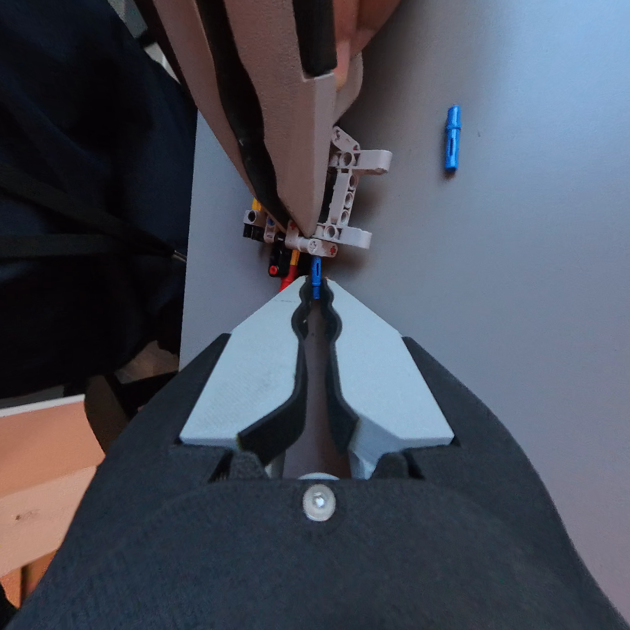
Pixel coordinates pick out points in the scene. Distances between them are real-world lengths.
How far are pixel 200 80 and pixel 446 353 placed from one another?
0.142 metres

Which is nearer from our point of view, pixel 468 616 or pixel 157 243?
pixel 468 616

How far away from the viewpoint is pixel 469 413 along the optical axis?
0.231ft

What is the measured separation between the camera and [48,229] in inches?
8.09

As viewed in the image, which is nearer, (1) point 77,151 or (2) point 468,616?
(2) point 468,616

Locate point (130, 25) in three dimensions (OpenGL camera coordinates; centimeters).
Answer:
(-22.0, 34.6, -33.2)

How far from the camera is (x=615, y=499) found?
88 mm

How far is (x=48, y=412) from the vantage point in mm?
1196

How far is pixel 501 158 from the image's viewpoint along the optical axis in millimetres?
104

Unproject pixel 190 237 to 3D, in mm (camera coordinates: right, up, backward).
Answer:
(-105, 66, -239)

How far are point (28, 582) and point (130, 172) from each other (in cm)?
185.6

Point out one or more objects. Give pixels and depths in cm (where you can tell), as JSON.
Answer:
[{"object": "blue pin", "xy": [316, 277]}, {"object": "grey beam model", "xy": [340, 204], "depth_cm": 12.7}]

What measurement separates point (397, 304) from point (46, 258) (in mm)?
247

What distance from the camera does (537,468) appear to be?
100mm

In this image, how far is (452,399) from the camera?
7.4 cm

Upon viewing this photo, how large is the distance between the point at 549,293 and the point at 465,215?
0.136 feet

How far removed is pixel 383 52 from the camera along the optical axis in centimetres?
13.1

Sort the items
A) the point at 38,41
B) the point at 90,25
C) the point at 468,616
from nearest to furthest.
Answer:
1. the point at 468,616
2. the point at 38,41
3. the point at 90,25
